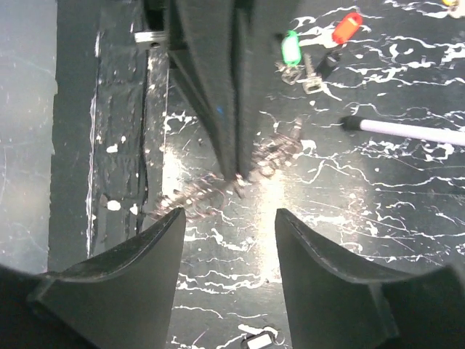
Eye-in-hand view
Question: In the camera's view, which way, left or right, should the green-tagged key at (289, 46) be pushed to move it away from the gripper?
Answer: right

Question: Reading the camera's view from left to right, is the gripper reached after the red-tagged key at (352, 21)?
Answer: no

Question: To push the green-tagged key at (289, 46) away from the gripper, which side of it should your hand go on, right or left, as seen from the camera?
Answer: left

